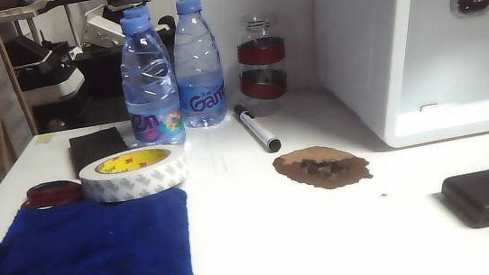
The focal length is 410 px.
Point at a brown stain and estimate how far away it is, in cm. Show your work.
Position in the image: (319, 166)
Edge pixels: (277, 158), (372, 177)
Apparent size = √((372 − 277)² + (177 − 158)²) = 97 px
True size ≈ 10.8 cm
Distance = focal length × true size / apparent size = 410 × 10.8 / 97 = 45.6 cm
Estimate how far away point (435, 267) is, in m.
0.306
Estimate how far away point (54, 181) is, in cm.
51.0
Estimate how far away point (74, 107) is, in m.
2.620
